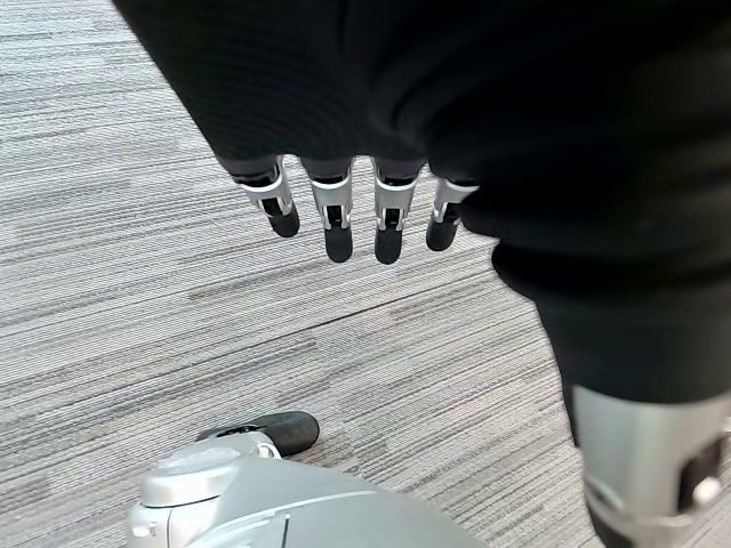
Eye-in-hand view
Prompt: Say whether pixel (110,478) sits closer to the lens than pixel (508,452) does.
Response: yep

Prompt: what is distance of pixel (189,97) to the camera
Response: Approximately 7.4 cm.

Prompt: distance camera pixel (46,438)
Response: Depth: 46.1 cm.

Prompt: What is the direct line distance between pixel (679,319) and pixel (189,97)?
Response: I'd say 10.1 cm.

Prompt: Give an estimate of the distance between pixel (46,438) and pixel (264,365).
Response: Roughly 28.1 cm.

